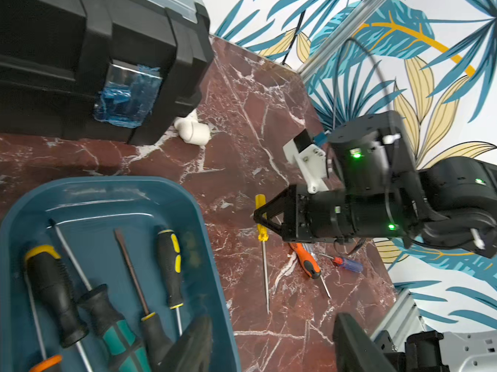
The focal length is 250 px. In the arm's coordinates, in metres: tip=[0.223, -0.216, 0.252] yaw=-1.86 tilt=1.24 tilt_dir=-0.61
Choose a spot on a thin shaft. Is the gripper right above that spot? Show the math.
Thin shaft: at (265, 273)
Where the gripper would land: (112, 357)
Offset right in the image: about 0.194 m
Offset up in the image: about 0.116 m
Image right, in the arm's axes = (cos(yaw), sin(yaw)) = (cos(-1.86), sin(-1.86)) = (-0.285, -0.958)
Image up, in the arm's axes = (-sin(yaw), cos(yaw)) = (0.958, -0.285)
Move = offset right * image right + offset up * image up = 0.194 * (-0.285, -0.958) + 0.116 * (0.958, -0.285) = (0.056, -0.219) m
Goal = tip + move = (0.223, -0.216) + (0.056, -0.219) = (0.279, -0.435) m
Length of the move = sqrt(0.056^2 + (-0.219)^2) = 0.226 m
Lined up (within 0.02 m)? 0.226 >= 0.02, so no
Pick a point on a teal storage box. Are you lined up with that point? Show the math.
Teal storage box: at (101, 188)
Where the gripper would land: (112, 357)
Offset right in the image: about -0.061 m
Offset up in the image: about 0.129 m
Image right, in the arm's axes = (cos(yaw), sin(yaw)) = (cos(-1.86), sin(-1.86)) = (-0.285, -0.958)
Image up, in the arm's axes = (-sin(yaw), cos(yaw)) = (0.958, -0.285)
Move = offset right * image right + offset up * image up = -0.061 * (-0.285, -0.958) + 0.129 * (0.958, -0.285) = (0.141, 0.022) m
Goal = tip + move = (0.223, -0.216) + (0.141, 0.022) = (0.364, -0.194) m
Length of the move = sqrt(0.141^2 + 0.022^2) = 0.143 m
Lined up (within 0.02 m)? 0.143 >= 0.02, so no
